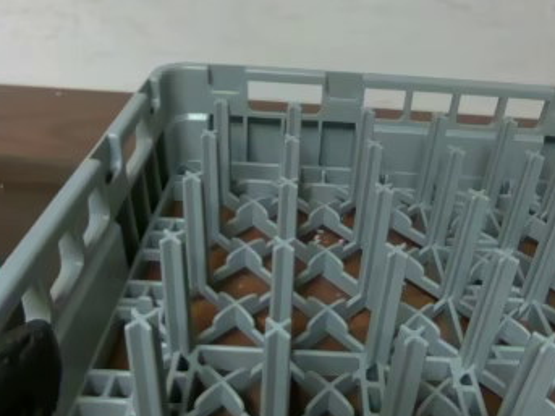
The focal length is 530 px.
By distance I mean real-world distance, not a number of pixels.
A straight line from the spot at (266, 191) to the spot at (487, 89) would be 20.1 centimeters long.
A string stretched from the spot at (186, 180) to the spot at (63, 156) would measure 24.4 centimeters.
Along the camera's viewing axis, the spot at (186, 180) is 29.1 centimeters out.
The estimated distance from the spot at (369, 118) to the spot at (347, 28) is 21.1 centimeters.
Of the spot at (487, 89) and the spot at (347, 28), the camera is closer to the spot at (487, 89).
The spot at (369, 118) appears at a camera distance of 39.6 centimeters.
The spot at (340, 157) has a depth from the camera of 44.4 centimeters.
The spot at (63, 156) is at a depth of 48.6 centimeters.
